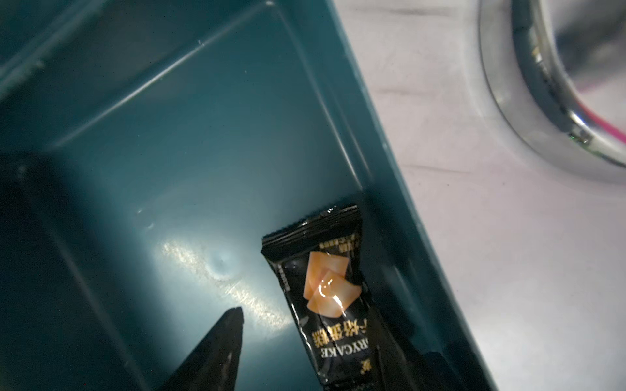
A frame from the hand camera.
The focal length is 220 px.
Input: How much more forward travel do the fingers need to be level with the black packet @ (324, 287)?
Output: 1.3cm
